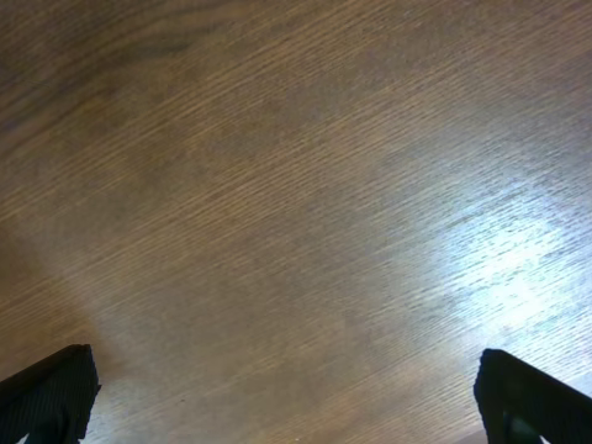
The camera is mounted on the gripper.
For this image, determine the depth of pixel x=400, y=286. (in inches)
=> 9.4 inches or so.
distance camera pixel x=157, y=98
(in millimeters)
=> Close to 206 millimeters.
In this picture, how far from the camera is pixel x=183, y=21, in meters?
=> That's 0.197 meters.
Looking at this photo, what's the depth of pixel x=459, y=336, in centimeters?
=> Maybe 25.0 centimeters.
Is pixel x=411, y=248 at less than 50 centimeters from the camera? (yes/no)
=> Yes
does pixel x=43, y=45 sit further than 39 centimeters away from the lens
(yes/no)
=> No
